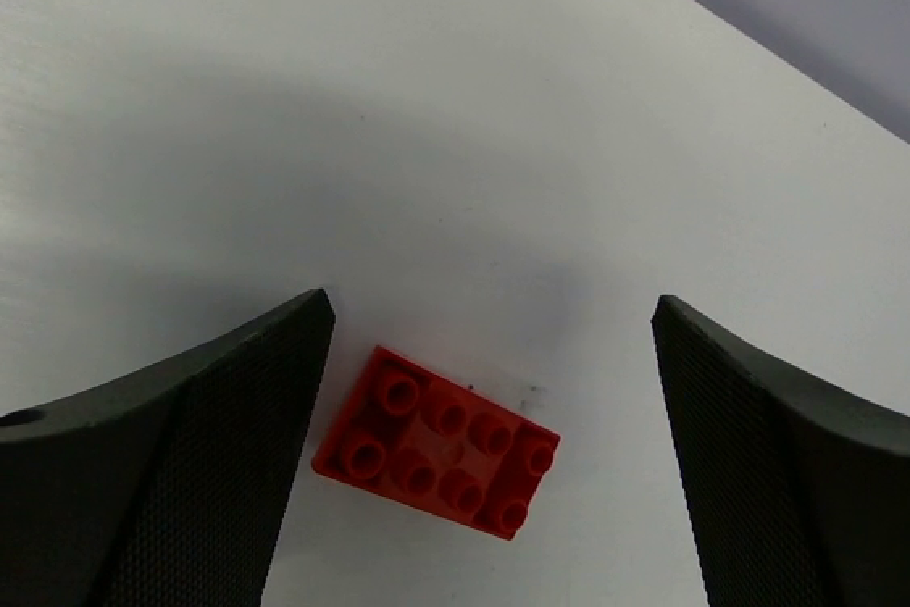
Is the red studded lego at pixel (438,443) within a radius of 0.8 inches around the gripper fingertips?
Nope.
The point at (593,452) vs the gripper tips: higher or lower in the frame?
Lower.
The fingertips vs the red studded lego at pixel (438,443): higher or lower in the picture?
Higher.
